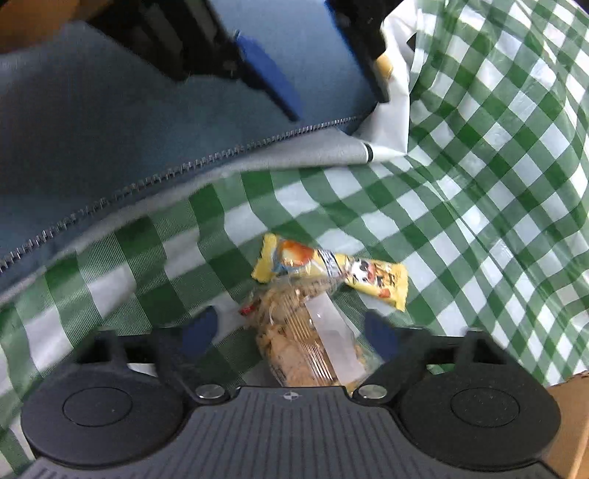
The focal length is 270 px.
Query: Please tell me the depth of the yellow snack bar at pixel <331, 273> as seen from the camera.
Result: The yellow snack bar at pixel <331, 273> appears at a camera distance of 0.186 metres.
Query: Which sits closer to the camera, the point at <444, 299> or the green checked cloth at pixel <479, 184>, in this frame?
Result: Between the point at <444, 299> and the green checked cloth at pixel <479, 184>, the one closer to the camera is the point at <444, 299>.
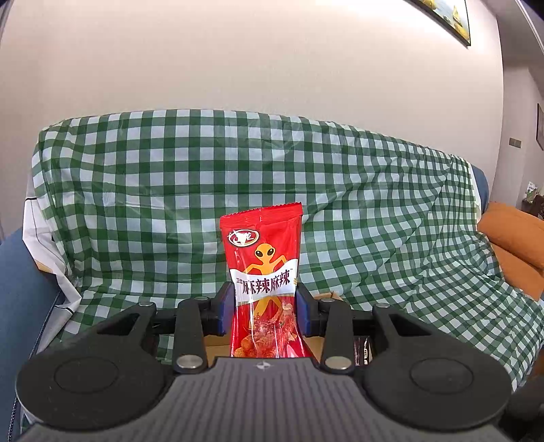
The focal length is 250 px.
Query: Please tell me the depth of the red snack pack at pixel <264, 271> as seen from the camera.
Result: The red snack pack at pixel <264, 271> appears at a camera distance of 0.152 metres.
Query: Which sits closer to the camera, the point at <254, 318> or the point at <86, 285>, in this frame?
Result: Between the point at <254, 318> and the point at <86, 285>, the one closer to the camera is the point at <254, 318>.
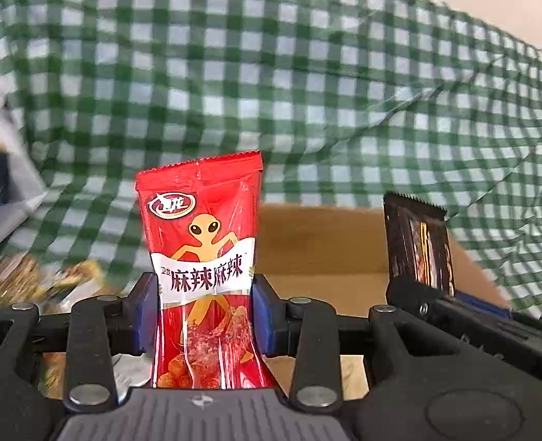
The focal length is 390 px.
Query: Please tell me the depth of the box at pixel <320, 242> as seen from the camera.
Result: The box at pixel <320, 242> appears at a camera distance of 0.475 metres.
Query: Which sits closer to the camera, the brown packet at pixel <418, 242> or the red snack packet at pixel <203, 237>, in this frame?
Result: Between the brown packet at pixel <418, 242> and the red snack packet at pixel <203, 237>, the one closer to the camera is the red snack packet.
